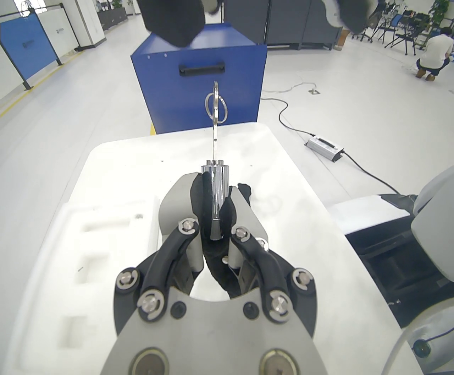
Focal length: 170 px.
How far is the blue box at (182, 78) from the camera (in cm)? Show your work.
Real size ≈ 40.1 cm
Edges: (139, 84), (264, 68)
Size in pixels = sqrt((264 - 139)^2 + (84 - 68)^2) = 126 px
Depth = focal length * real size / size in pixels = 170 * 40.1 / 126 = 54.1 cm
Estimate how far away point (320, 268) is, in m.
0.295
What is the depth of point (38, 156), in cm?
150.0
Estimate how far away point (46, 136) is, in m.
1.698
